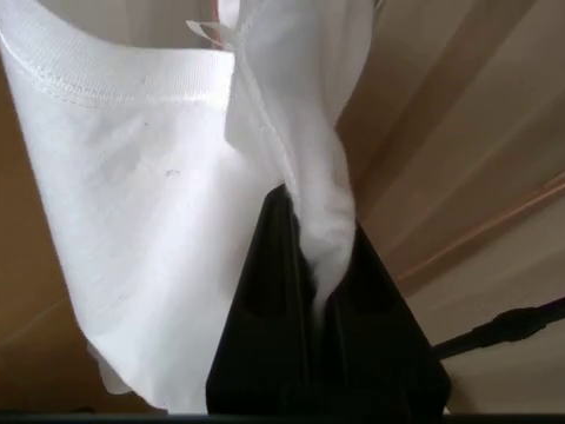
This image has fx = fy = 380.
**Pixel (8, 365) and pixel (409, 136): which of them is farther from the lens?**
pixel (8, 365)

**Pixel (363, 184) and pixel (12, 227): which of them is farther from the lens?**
pixel (12, 227)

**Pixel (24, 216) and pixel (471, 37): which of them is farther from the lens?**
pixel (24, 216)

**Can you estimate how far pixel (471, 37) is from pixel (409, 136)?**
~20.1 centimetres

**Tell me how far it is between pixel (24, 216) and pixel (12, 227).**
~4.5 centimetres

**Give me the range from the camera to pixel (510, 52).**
~50.6 centimetres

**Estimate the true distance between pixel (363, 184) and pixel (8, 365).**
~96.1 centimetres

